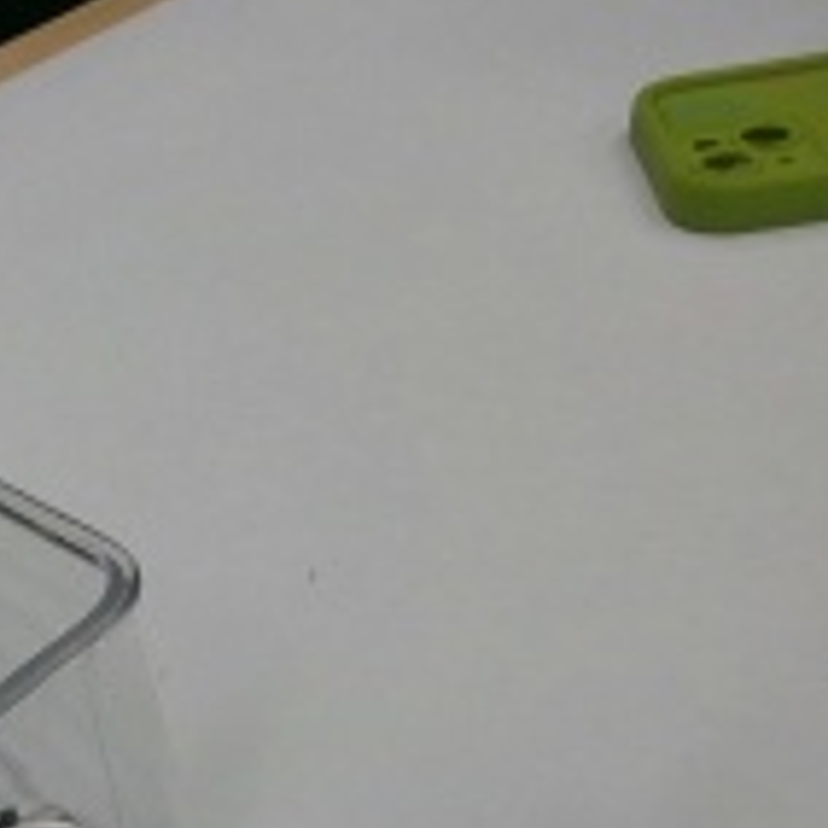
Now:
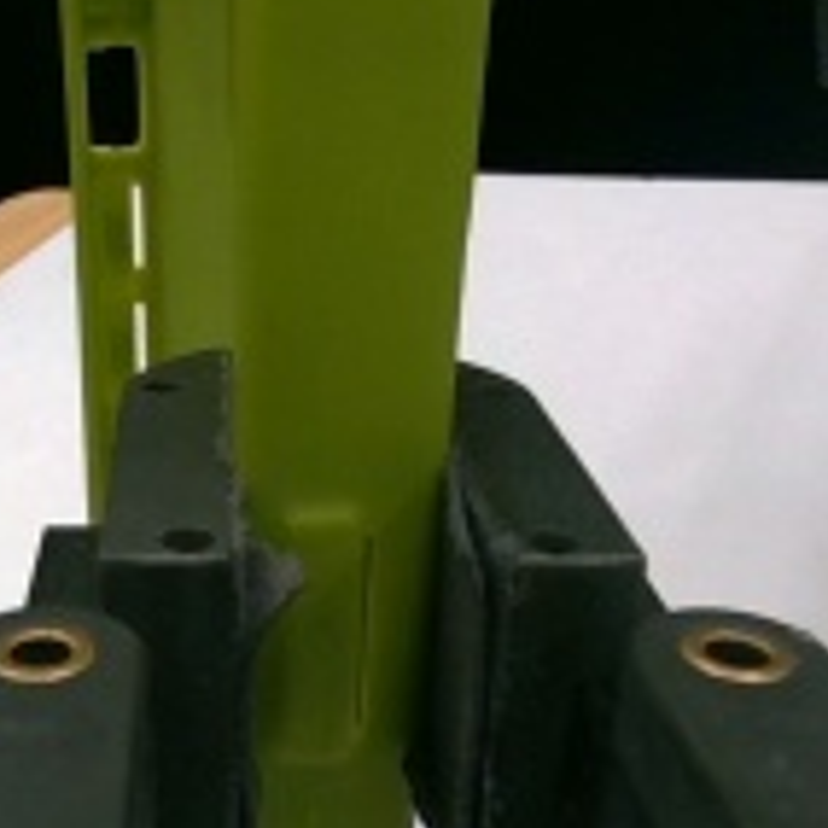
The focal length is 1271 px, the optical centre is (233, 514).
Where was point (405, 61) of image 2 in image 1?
moved
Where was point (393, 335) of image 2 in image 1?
moved
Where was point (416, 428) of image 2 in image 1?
moved
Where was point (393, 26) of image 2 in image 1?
out of view
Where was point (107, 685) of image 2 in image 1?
on the gripper
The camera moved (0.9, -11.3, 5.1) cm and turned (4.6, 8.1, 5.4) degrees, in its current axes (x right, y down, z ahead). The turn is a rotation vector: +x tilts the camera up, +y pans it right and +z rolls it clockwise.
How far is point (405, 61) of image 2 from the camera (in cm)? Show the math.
Match in image 1: it moved, so can't triangulate
Depth by eye: about 8.0 cm
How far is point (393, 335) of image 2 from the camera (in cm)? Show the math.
Match in image 1: it moved, so can't triangulate
Depth by eye: about 8.9 cm
